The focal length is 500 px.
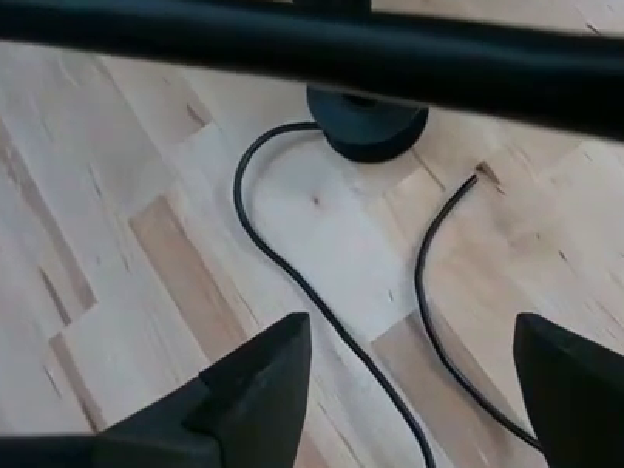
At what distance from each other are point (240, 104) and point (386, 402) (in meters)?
0.21

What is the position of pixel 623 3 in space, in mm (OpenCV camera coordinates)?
(183, -136, 276)

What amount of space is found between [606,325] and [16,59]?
1.446 ft

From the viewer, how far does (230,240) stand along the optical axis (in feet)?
1.05

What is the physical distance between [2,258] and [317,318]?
229 millimetres

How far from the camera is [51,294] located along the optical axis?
34.9 centimetres

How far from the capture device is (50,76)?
386 millimetres

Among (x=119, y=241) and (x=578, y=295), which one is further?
(x=119, y=241)

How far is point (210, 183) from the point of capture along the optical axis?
0.33 metres

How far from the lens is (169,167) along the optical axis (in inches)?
13.47

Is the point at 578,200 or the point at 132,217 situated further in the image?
the point at 132,217

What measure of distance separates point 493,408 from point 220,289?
17.4 centimetres

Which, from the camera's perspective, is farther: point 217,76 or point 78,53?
point 78,53

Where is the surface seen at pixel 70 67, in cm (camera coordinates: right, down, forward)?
(-17.2, -12.0, 38.3)

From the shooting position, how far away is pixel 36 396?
337mm

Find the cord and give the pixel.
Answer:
(329,311)

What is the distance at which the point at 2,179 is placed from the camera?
37.9 centimetres

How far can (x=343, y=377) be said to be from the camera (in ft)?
0.92
